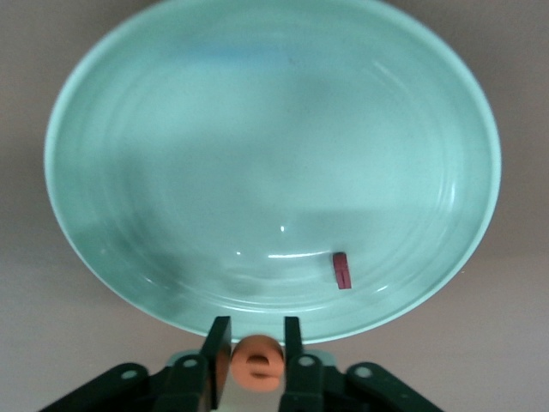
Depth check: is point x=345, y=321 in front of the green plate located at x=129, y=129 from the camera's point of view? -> nope
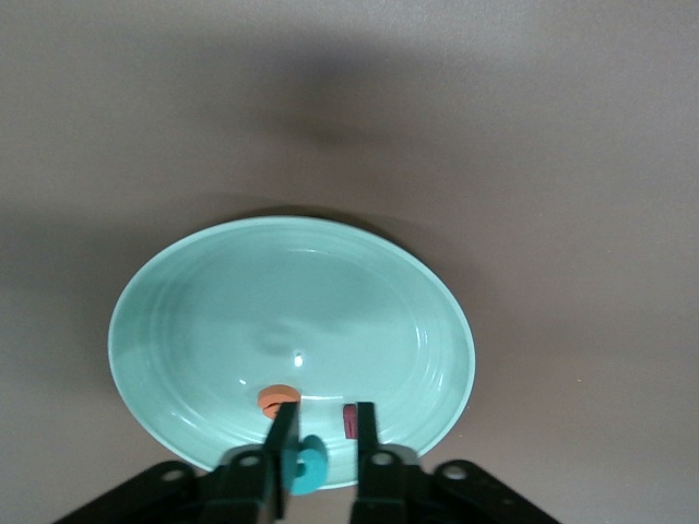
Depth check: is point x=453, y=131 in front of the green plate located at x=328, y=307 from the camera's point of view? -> yep
